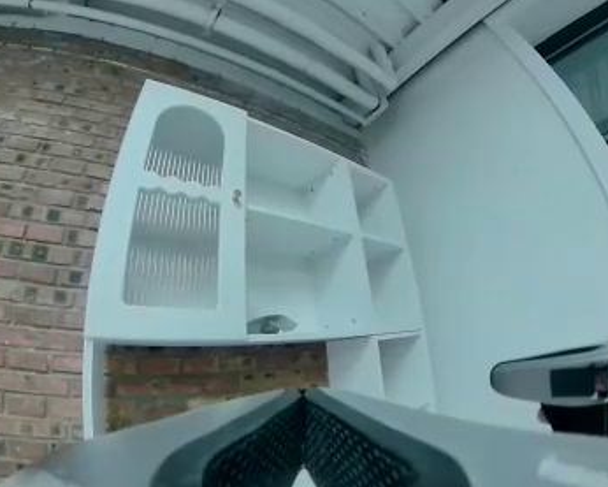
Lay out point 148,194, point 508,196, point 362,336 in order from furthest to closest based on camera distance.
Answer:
point 508,196
point 362,336
point 148,194

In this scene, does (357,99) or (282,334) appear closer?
(282,334)

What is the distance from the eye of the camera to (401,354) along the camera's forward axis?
936 millimetres

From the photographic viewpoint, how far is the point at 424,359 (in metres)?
0.859

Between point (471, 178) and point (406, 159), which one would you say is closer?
point (471, 178)

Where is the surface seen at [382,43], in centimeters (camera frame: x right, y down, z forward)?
(49.9, -126.7, 142.5)

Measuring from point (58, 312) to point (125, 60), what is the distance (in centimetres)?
108.8

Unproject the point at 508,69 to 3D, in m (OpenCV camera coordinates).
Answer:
(0.981, -0.837, 0.964)

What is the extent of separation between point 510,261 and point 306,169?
2.929 feet

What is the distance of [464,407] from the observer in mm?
918

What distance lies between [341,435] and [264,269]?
2.660 feet

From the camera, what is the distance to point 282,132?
82.5 centimetres

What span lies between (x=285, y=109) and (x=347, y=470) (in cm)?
157.1

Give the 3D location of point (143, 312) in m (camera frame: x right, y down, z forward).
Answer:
(-0.281, 0.120, 0.412)

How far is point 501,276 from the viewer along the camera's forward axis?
931 mm

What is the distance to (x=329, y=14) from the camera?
1252 mm

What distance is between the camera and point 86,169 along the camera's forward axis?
70.0cm

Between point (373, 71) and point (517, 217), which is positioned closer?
point (517, 217)

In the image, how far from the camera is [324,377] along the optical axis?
0.939 metres

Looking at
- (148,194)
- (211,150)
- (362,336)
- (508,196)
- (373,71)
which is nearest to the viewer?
(148,194)

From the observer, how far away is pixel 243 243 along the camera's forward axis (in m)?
0.576

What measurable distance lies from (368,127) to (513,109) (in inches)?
36.14

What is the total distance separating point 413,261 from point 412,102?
937 mm
